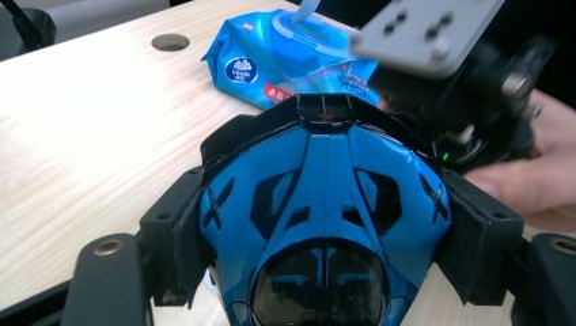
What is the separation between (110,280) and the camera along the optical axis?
5.4cm

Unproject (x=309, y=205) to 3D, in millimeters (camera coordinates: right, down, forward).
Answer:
(5, 10, 68)

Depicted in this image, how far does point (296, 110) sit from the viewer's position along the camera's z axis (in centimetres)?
6.9

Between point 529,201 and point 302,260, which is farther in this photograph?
point 529,201

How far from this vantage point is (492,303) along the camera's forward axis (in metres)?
0.07

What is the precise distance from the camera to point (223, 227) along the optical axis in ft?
0.23

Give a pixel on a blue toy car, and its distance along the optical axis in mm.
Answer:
(325, 224), 68 mm

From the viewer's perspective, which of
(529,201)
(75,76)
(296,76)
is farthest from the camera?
(75,76)

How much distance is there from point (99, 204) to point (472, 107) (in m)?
0.26

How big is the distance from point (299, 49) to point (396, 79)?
6.84 inches

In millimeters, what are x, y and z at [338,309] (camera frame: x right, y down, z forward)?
(13, 37, 73)

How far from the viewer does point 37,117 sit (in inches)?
11.18

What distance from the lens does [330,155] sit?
0.06 meters

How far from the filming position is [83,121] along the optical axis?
11.35 inches

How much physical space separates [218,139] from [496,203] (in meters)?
0.07

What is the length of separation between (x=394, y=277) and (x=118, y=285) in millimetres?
62

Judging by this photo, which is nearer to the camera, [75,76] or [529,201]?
[529,201]

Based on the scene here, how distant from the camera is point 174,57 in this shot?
37.8 cm
